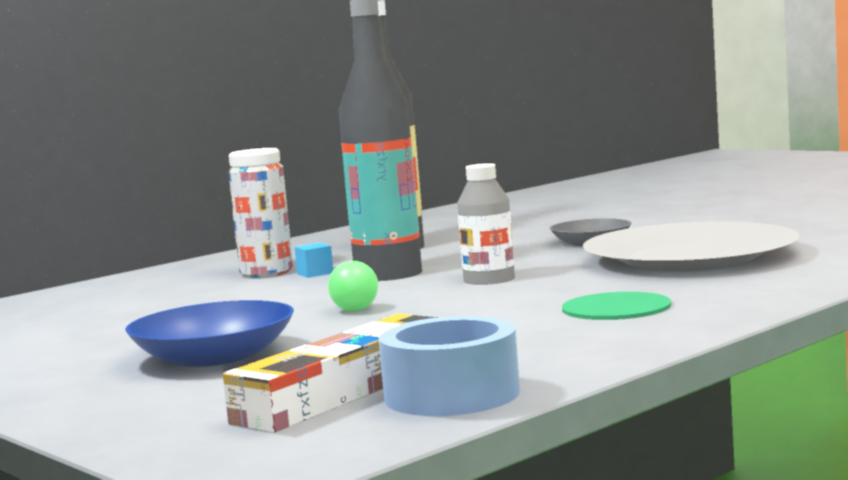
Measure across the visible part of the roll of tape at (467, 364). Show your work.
True size ≈ 9.7 cm
Opposite edges: (382, 371), (517, 360)
Size in the image = √((517 − 382)² + (371 − 360)²) = 135 px
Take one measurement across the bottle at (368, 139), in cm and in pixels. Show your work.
True size ≈ 7.3 cm
Opposite edges: (342, 142), (410, 136)
Size in the image = √((410 − 342)² + (142 − 136)²) = 68 px
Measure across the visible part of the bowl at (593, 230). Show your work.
True size ≈ 8.6 cm
Opposite edges: (555, 235), (629, 226)
Size in the image = √((629 − 555)² + (235 − 226)²) = 75 px
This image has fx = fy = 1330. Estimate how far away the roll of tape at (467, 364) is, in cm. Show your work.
Distance from the camera = focal length × true size ÷ size in the image = 1330 × 9.7 ÷ 135 = 95.6 cm
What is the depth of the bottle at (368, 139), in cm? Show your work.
Distance from the camera = focal length × true size ÷ size in the image = 1330 × 7.3 ÷ 68 = 142.8 cm
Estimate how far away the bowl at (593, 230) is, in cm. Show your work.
Distance from the camera = focal length × true size ÷ size in the image = 1330 × 8.6 ÷ 75 = 152.5 cm
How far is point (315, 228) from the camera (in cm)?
182.2
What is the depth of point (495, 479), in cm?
209.0
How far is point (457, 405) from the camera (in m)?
0.926
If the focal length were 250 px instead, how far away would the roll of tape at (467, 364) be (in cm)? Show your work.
Distance from the camera = focal length × true size ÷ size in the image = 250 × 9.7 ÷ 135 = 18.0 cm
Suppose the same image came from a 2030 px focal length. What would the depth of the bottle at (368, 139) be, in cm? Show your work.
Distance from the camera = focal length × true size ÷ size in the image = 2030 × 7.3 ÷ 68 = 217.9 cm
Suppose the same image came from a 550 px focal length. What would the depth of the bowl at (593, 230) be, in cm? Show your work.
Distance from the camera = focal length × true size ÷ size in the image = 550 × 8.6 ÷ 75 = 63.1 cm
